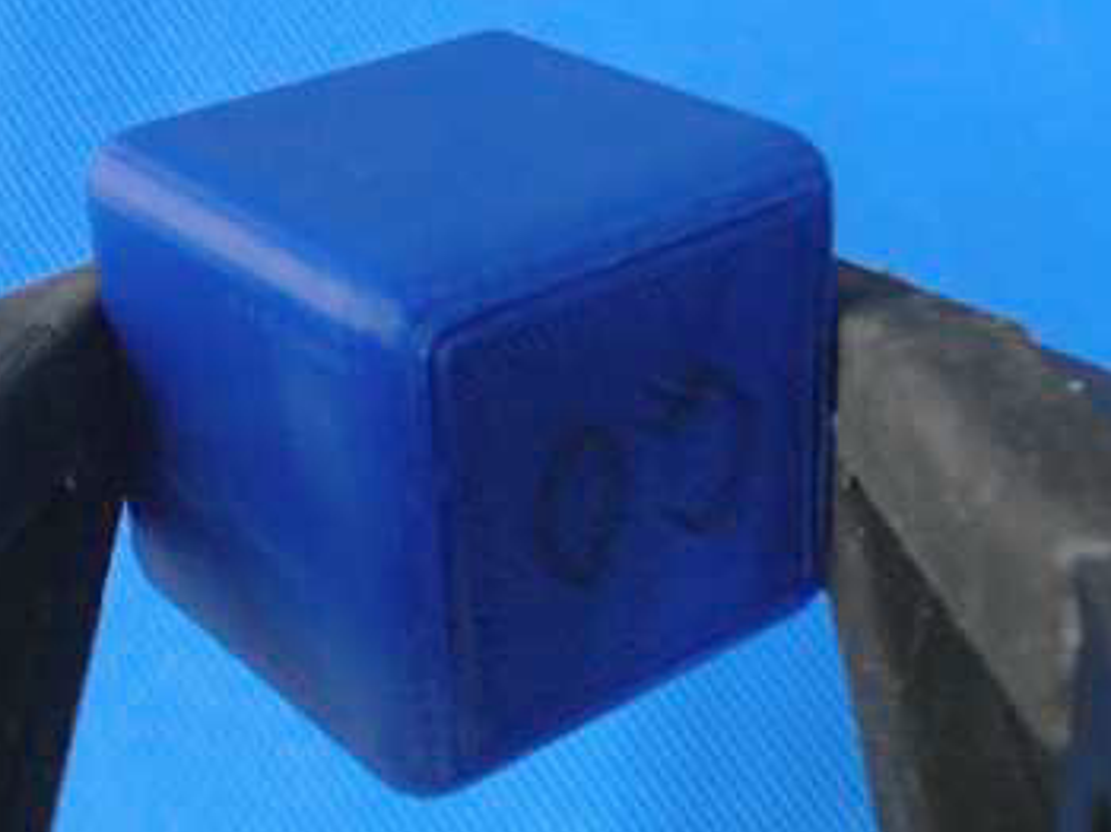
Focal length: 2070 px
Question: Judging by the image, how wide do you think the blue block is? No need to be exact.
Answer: About 5 cm.

